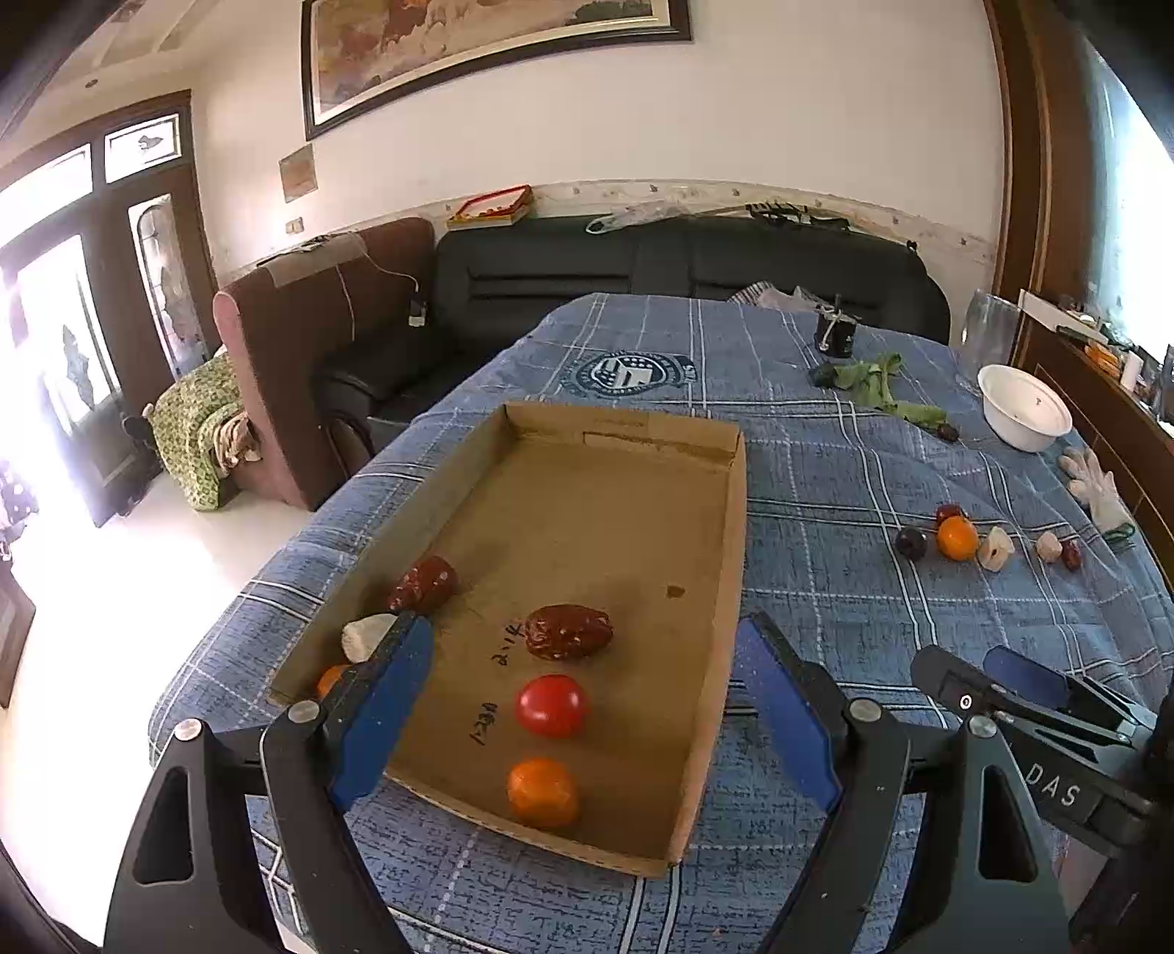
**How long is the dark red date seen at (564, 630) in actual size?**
about 0.045 m

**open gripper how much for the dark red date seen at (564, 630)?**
about 0.028 m

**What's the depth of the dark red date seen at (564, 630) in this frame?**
about 0.215 m

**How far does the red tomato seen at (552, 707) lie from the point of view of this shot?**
about 0.180 m

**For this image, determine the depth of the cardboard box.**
about 0.313 m

